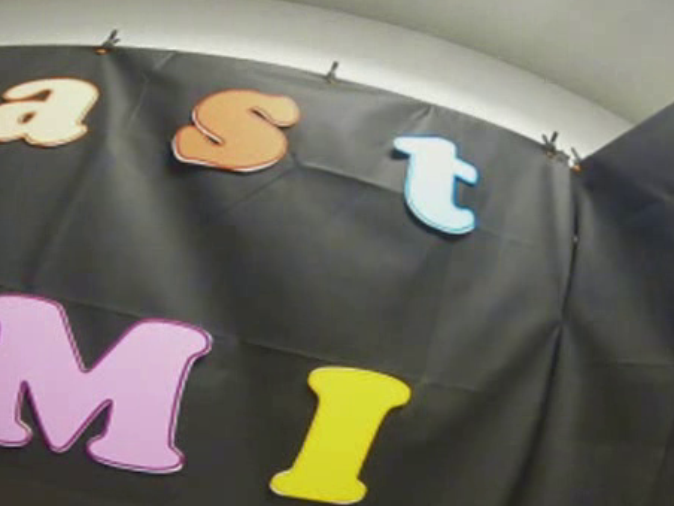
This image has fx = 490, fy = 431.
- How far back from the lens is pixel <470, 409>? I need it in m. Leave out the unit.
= 0.802
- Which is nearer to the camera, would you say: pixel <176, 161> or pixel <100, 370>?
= pixel <100, 370>
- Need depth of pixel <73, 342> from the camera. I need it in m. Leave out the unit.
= 0.644
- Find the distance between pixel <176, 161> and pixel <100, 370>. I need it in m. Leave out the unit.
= 0.434
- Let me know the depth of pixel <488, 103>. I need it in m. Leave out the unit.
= 1.413
